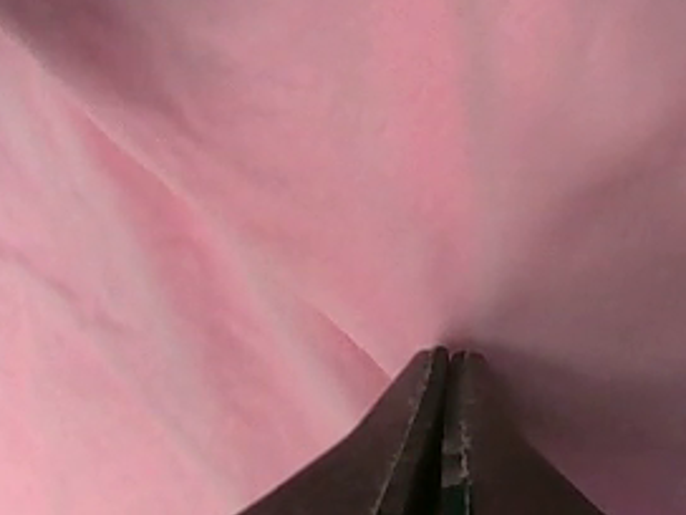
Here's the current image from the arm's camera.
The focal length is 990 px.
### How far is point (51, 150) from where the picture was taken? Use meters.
0.212 meters

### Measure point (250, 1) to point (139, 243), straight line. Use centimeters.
5.4 centimeters

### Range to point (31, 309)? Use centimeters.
22.5 centimeters

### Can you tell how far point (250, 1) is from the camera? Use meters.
0.168 meters

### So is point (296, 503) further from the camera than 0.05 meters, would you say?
Yes

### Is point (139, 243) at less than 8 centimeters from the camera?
No

